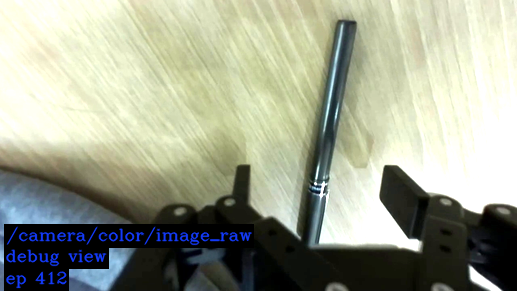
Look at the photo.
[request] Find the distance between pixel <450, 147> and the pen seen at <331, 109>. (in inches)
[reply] Around 3.1 in.
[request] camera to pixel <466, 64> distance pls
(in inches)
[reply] It's 5.9 in away.
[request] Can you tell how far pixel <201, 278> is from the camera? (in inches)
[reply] Maybe 5.8 in.
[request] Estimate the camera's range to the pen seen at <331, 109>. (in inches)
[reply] 5.9 in, roughly.
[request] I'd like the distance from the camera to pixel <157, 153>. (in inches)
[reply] The camera is 6.4 in from pixel <157, 153>.
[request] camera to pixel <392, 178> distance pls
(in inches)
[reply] Roughly 5.9 in.
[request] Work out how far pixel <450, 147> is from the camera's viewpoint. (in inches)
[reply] I'd estimate 6.7 in.
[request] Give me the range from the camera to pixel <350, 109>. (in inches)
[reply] Approximately 6.2 in.
